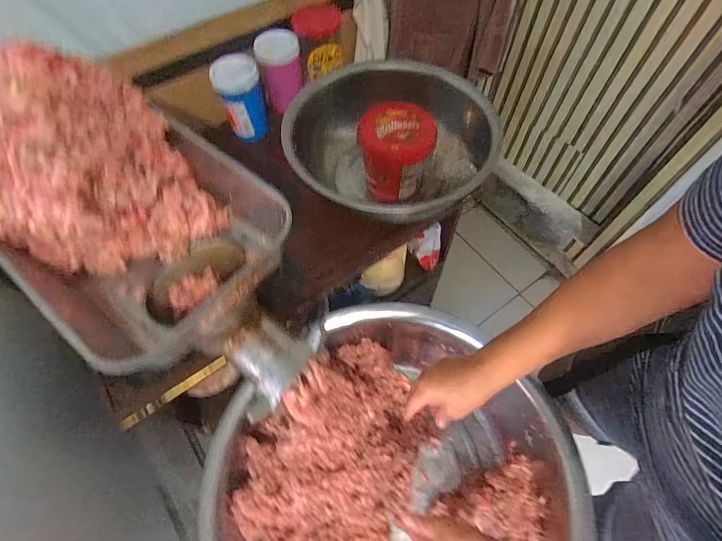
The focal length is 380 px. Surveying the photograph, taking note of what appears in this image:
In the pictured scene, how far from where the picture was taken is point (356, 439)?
25.14 inches

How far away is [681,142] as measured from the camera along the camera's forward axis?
0.878 m

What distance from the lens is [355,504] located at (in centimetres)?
64.0

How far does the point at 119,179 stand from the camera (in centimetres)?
34.9

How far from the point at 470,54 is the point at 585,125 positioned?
0.423 meters

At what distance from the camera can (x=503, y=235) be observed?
1.470 m

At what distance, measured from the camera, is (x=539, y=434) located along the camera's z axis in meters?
0.661

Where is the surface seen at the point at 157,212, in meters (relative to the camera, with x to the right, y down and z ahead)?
(-0.209, -0.059, 0.386)

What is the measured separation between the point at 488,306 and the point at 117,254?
1.262 m

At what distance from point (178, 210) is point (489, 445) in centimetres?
71.9

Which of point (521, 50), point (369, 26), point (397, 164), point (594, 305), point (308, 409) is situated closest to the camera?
point (594, 305)

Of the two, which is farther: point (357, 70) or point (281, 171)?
point (281, 171)

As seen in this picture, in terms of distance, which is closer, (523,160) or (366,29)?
(366,29)

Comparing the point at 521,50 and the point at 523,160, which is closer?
the point at 521,50

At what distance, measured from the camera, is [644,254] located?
0.358 meters

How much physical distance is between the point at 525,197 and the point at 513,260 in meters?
0.245

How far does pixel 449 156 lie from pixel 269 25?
0.461m

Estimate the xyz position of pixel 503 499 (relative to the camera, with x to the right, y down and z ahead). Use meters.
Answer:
(0.241, 0.387, 0.634)

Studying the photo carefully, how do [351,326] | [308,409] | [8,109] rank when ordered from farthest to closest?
[351,326] → [308,409] → [8,109]

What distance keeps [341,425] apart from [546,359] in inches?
12.81

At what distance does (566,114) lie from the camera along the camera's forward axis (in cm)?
117.7

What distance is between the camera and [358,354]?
78.0 centimetres

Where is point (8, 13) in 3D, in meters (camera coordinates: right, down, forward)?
(-0.537, -0.392, 0.576)
